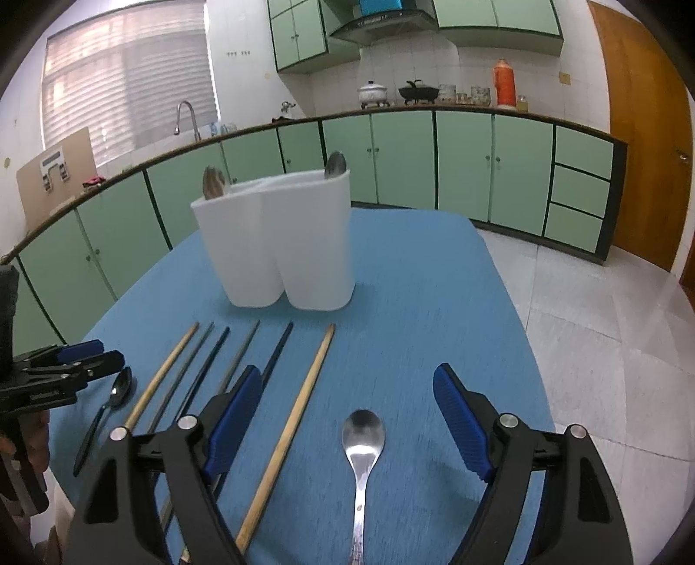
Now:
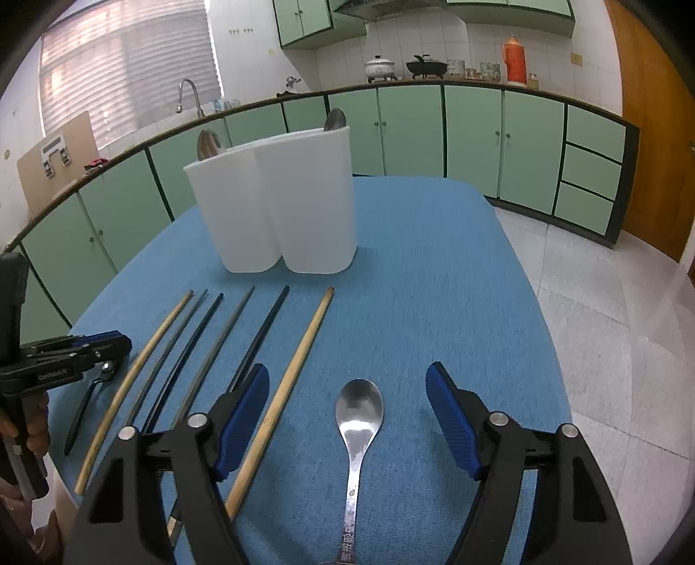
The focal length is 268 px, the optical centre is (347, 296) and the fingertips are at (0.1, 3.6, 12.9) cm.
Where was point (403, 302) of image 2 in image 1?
[400, 336]
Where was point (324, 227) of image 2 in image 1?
[325, 268]
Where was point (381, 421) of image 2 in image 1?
[383, 445]
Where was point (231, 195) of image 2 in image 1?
[236, 236]
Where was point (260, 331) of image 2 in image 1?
[268, 365]
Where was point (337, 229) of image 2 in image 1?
[337, 269]
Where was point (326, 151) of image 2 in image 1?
[328, 198]
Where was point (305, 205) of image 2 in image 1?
[307, 248]
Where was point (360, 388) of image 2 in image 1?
[363, 417]
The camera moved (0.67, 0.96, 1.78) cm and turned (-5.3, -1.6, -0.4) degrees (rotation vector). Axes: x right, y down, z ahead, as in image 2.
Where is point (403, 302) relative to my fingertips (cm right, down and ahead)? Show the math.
Same point in image 1: (400, 336)
Lens distortion: too large to triangulate
Depth by eye ≈ 20.3 cm
Right of the camera = (x - centre x) * depth / focal length = (403 - 347) * 20.3 / 268 = 4.2 cm
Down from the camera = (y - centre y) * depth / focal length = (302 - 296) * 20.3 / 268 = 0.5 cm
From the fingertips = (right, down, depth) - fingertips = (4.2, 0.5, 20.3) - (0.1, 3.6, 12.9) = (4.1, -3.1, 7.4) cm
Between the fingers? no
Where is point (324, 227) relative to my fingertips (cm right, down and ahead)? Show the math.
Same point in image 1: (325, 268)
Lens distortion: small
With the camera's turn undone = (325, 268) rotated by (5.3, 1.6, 0.4) degrees = (333, 243)
Parallax in y = 243 - 227 = 16 px
Pixels from centre = 243 - 296 = -53 px
Depth = (focal length * move down - pixels from centre * move ahead) / parallax = (268 * 0.96 - (-53) * 1.78) / 16 = (257.28 - (-94.34)) / 16 = 351.62 / 16 = 22.0 cm
Right of the camera ≈ -2.0 cm
Down from the camera ≈ -5.8 cm
From the fingertips = (right, down, depth) - fingertips = (-2.0, -5.8, 22.0) - (0.1, 3.6, 12.9) = (-2.1, -9.4, 9.1) cm
Between the fingers? no
